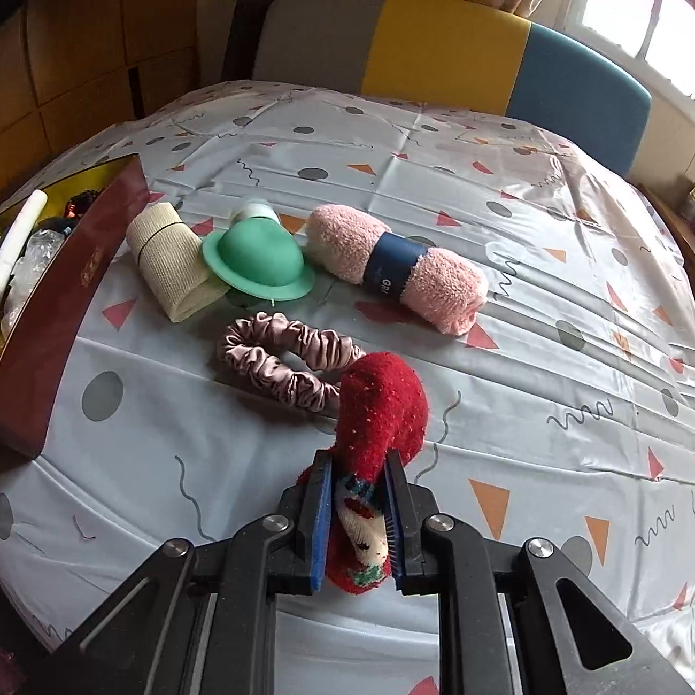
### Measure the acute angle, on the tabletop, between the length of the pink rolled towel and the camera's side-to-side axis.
28°

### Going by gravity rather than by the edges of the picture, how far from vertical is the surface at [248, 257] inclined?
68°

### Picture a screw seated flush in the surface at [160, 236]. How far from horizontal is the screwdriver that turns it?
81°

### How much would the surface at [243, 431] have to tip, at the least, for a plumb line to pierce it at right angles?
0°

